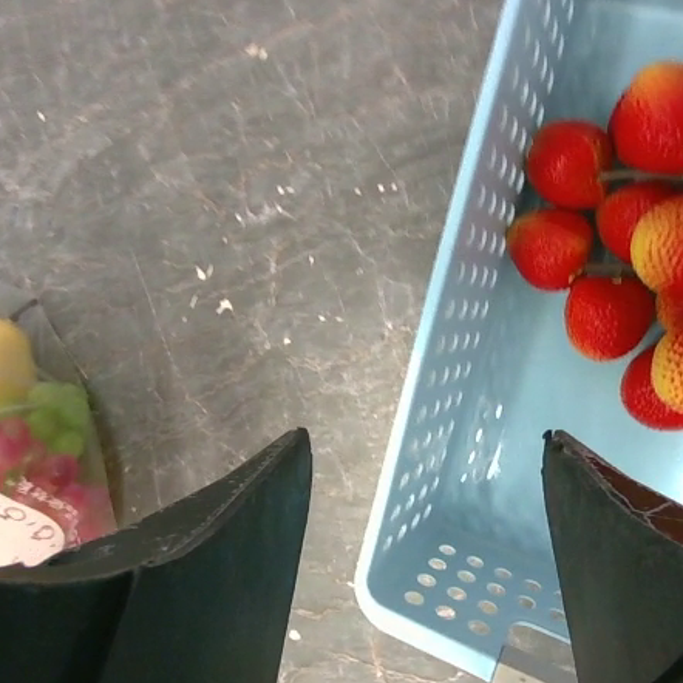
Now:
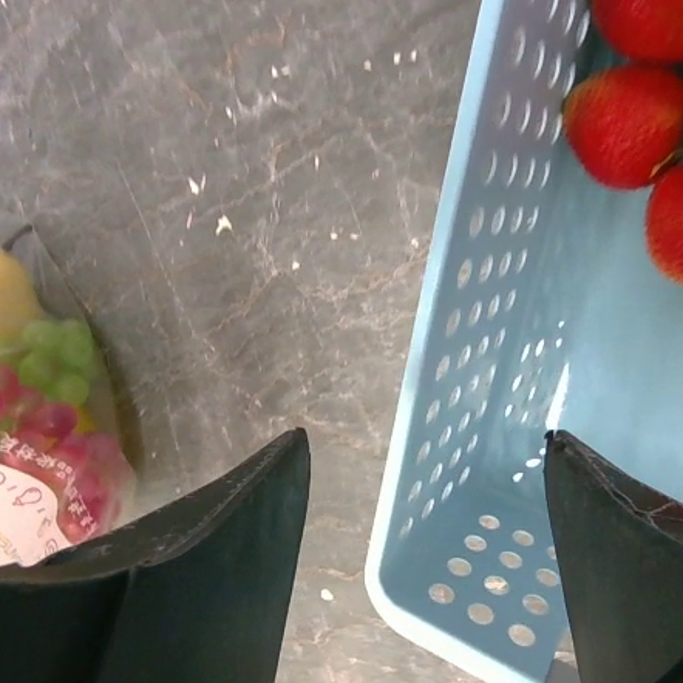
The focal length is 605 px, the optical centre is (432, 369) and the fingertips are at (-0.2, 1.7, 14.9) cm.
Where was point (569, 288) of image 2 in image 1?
[509, 362]
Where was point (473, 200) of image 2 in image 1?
[449, 291]
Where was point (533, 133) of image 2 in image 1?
[488, 249]
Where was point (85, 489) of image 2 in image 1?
[83, 532]
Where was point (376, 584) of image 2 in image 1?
[364, 588]
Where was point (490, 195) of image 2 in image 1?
[459, 290]
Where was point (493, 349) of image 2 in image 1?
[454, 407]
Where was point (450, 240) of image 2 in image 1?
[435, 316]
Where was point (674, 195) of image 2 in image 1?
[584, 295]
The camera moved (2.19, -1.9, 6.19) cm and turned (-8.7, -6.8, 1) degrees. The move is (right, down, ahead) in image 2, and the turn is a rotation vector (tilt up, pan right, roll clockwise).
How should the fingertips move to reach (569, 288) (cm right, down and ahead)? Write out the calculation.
In image 1: (509, 362)
Lens distortion: small
Corrected for the turn = (509, 362) rotated by (8.7, 6.8, -1) degrees = (584, 266)
Parallax in y = 266 − 288 = -22 px
Pixels from centre = 266 − 369 = -103 px
Depth = (focal length × move down − pixels from centre × move ahead) / parallax = (605 × (-1.9) − (-103) × 6.19) / (-22) = (-1149.5 − (-637.57)) / (-22) = -511.93 / (-22) = 23.3 cm
Right of the camera = (x − centre x) × depth / focal length = (569 − 432) × 23.3 / 605 = 5.3 cm
Down from the camera = (y − centre y) × depth / focal length = (288 − 369) × 23.3 / 605 = -3.1 cm
Offset = (right, down, depth) − fingertips = (5.3, -3.1, 23.3) − (-0.2, 1.7, 14.9) = (5.5, -4.8, 8.4) cm
If I closed now, would that point be between the fingertips? no
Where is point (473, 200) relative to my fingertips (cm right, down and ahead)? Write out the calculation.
In image 1: (449, 291)
Lens distortion: small
Corrected for the turn = (449, 291) rotated by (8.7, 6.8, -1) degrees = (521, 193)
Parallax in x = 521 − 473 = 48 px
Pixels from centre = 521 − 432 = 89 px
Depth = (focal length × move right − pixels from centre × move ahead) / parallax = (605 × 2.19 − 89 × 6.19) / 48 = (1324.95 − 550.91) / 48 = 774.04 / 48 = 16.1 cm
Right of the camera = (x − centre x) × depth / focal length = (473 − 432) × 16.1 / 605 = 1.1 cm
Down from the camera = (y − centre y) × depth / focal length = (200 − 369) × 16.1 / 605 = -4.5 cm
Offset = (right, down, depth) − fingertips = (1.1, -4.5, 16.1) − (-0.2, 1.7, 14.9) = (1.3, -6.2, 1.2) cm
If I closed now, would that point be between the fingertips? no
